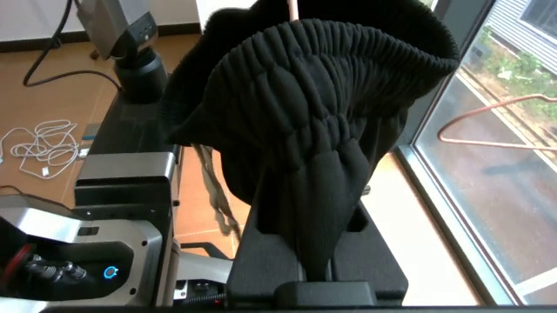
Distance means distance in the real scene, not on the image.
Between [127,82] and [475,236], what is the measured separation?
145.6cm

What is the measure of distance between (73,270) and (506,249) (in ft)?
4.670

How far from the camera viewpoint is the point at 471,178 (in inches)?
48.61

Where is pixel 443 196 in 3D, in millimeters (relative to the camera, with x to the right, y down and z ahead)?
(832, 197, 1398)

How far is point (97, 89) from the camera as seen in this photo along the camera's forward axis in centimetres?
209.0

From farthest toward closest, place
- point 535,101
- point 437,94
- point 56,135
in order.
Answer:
point 56,135, point 437,94, point 535,101

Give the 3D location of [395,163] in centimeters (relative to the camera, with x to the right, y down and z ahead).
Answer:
(68.3, 3.7, 161.7)

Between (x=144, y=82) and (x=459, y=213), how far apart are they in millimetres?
1430

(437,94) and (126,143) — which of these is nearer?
(126,143)

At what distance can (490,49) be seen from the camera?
1.034m

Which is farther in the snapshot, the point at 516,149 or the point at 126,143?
the point at 516,149

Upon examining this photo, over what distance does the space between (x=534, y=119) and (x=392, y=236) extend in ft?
2.347

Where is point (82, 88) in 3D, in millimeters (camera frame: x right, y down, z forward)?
(-1462, -514, 2094)

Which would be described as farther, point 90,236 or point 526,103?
point 526,103

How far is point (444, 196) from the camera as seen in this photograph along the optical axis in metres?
1.394

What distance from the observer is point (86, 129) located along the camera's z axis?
5.934ft

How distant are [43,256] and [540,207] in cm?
135.4

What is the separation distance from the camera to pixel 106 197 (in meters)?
0.437

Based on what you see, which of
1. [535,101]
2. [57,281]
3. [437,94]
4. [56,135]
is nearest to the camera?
[57,281]

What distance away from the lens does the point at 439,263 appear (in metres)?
1.255

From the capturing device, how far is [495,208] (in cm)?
113.7

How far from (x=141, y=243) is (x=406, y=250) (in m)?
1.238

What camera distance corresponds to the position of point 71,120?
1.866 meters
